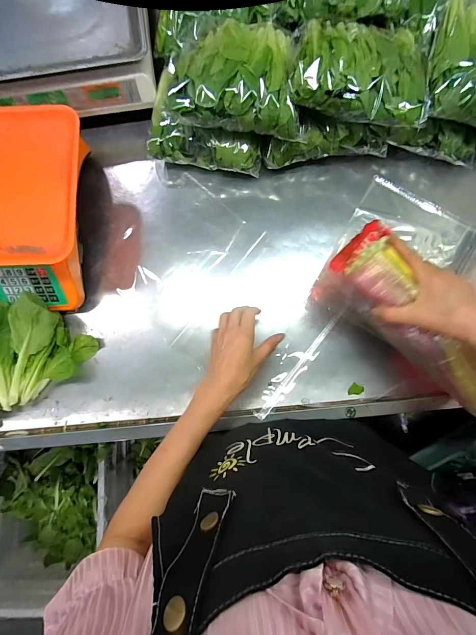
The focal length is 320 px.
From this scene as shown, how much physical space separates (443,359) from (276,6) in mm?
569

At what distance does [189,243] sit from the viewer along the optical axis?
0.560m

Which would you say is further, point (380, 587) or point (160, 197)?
point (160, 197)

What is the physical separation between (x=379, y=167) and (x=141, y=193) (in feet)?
1.423

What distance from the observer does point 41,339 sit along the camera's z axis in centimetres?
50.7

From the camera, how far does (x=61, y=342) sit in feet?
1.714

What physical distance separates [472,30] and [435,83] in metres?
0.075

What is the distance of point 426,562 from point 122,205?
2.000ft

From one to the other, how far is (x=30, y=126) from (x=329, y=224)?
48.1 cm

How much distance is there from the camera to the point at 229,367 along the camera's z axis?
41.7 cm

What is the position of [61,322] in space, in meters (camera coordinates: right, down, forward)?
(-0.288, 0.008, 0.528)

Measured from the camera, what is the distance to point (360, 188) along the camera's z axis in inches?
22.85

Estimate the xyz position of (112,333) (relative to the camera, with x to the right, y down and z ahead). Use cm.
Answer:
(-21.3, 2.6, 55.0)

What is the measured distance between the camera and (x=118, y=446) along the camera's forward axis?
119.1 cm

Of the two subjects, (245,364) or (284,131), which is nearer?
(245,364)

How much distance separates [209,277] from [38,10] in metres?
0.511

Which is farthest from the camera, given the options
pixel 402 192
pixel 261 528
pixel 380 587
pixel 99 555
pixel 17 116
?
pixel 402 192

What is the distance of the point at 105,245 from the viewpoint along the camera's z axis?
57.5cm

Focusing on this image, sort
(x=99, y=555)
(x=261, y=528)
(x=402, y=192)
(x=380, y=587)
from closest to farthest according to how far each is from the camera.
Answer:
(x=380, y=587) < (x=261, y=528) < (x=99, y=555) < (x=402, y=192)

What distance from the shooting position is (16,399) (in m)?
0.513

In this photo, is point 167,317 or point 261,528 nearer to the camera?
point 261,528

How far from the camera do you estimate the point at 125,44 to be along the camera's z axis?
1.664ft

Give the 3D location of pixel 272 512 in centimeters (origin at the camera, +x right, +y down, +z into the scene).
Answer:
(2.5, 14.4, 23.8)
